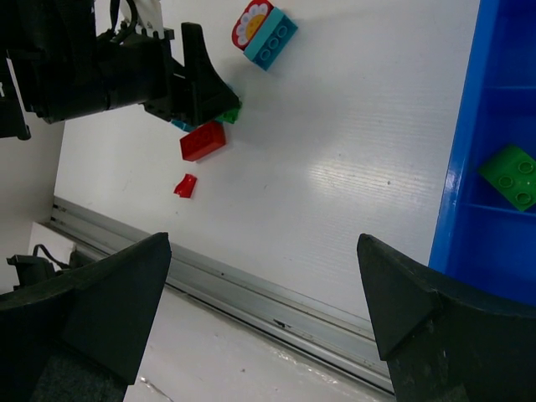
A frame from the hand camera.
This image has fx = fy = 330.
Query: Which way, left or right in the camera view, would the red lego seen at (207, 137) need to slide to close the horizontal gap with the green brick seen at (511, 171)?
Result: Right.
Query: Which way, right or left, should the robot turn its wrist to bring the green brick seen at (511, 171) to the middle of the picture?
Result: Right.
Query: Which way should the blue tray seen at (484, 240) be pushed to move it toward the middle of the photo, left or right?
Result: Left.
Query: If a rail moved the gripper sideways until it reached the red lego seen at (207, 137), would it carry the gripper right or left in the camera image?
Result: Left.
